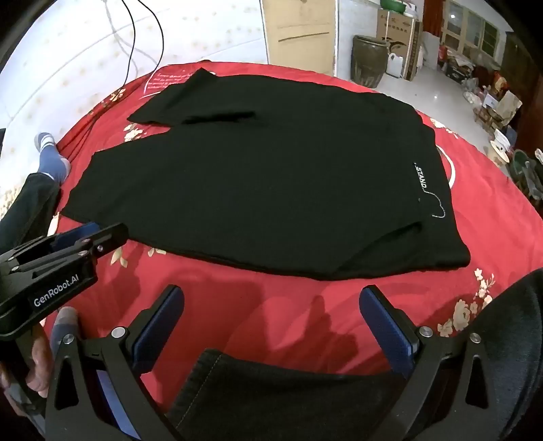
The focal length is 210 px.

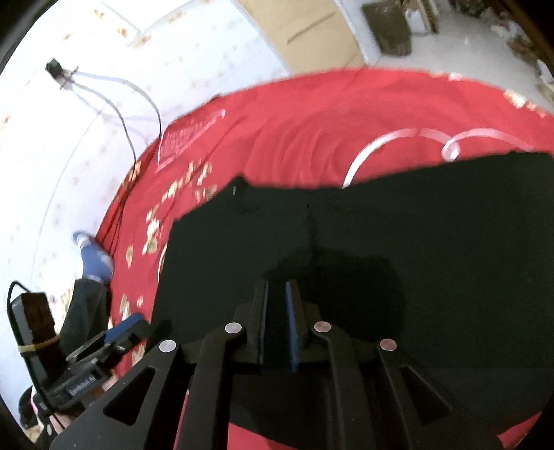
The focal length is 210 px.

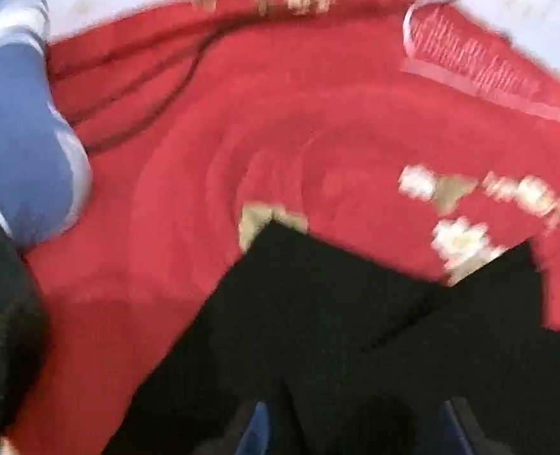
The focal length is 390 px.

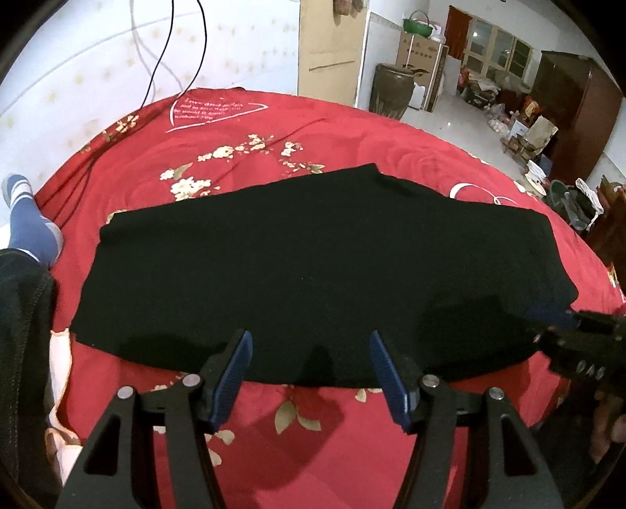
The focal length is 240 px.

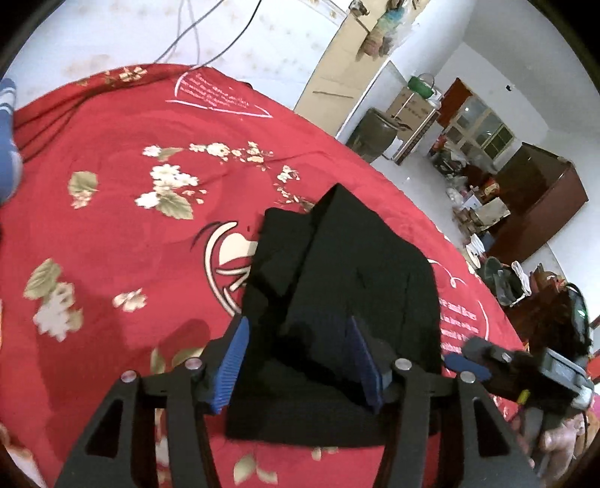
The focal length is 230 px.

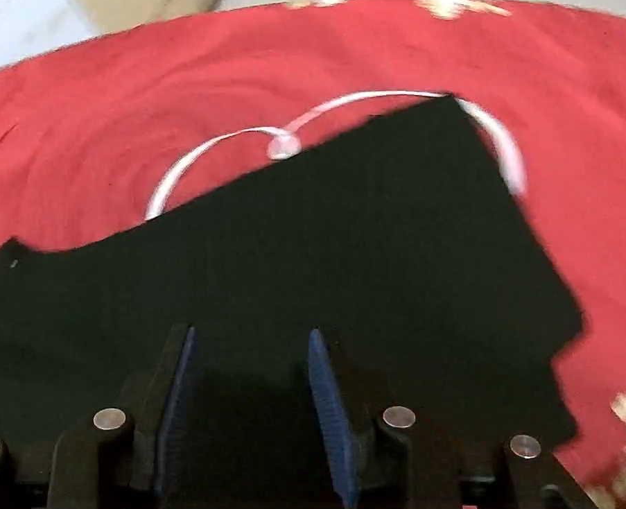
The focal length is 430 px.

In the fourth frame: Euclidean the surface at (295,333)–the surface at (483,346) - 166 millimeters
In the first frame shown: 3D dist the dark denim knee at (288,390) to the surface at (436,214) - 214 millimeters
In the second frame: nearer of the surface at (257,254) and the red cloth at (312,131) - the surface at (257,254)
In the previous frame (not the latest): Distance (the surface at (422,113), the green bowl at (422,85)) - 399 millimeters
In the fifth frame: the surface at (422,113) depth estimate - 1957 millimeters
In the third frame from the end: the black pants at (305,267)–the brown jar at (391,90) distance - 1944 millimeters
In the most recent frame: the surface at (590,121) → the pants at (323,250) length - 193 millimeters
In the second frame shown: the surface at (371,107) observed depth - 188 millimeters
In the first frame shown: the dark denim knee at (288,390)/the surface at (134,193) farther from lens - the surface at (134,193)
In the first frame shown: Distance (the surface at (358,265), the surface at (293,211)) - 76 millimeters
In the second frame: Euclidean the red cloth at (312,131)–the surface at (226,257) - 162 millimeters
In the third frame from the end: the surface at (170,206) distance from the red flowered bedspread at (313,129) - 242 millimeters
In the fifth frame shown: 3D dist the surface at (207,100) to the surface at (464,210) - 3149 millimeters
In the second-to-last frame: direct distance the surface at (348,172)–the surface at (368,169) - 117 millimeters
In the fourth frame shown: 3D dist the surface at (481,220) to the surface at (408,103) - 1923 millimeters
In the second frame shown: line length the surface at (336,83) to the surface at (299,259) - 282 millimeters
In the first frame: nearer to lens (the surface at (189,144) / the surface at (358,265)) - the surface at (358,265)
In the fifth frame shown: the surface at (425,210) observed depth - 2116 millimeters
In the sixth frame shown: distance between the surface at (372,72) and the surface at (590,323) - 214 millimeters
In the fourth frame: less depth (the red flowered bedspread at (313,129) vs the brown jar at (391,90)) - the red flowered bedspread
